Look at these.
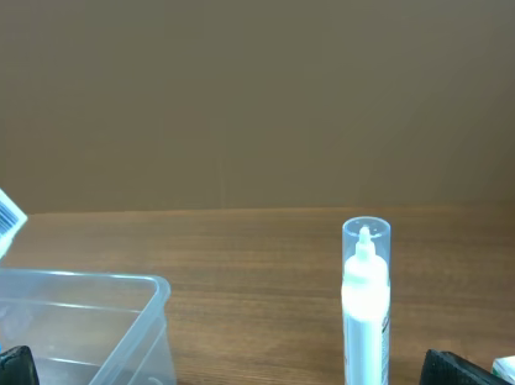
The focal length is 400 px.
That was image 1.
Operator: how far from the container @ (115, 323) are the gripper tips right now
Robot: 0.273 metres
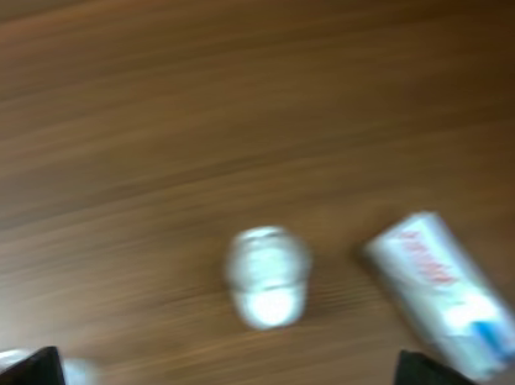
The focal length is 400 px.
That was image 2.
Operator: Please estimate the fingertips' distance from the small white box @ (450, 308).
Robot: 0.254 metres
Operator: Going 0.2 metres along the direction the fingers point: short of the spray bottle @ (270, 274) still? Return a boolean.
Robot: False
